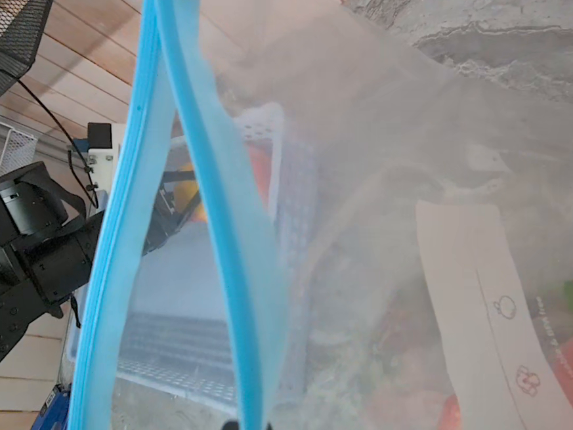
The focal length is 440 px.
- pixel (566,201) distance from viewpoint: 32 cm
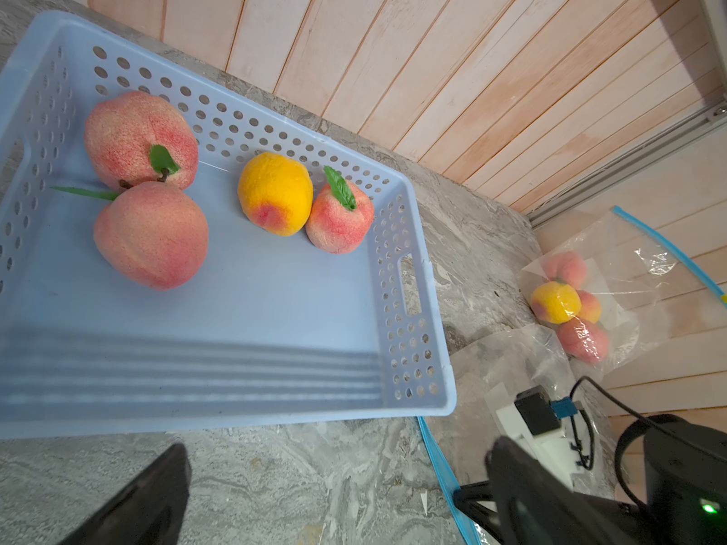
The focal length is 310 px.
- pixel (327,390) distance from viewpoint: 29 cm
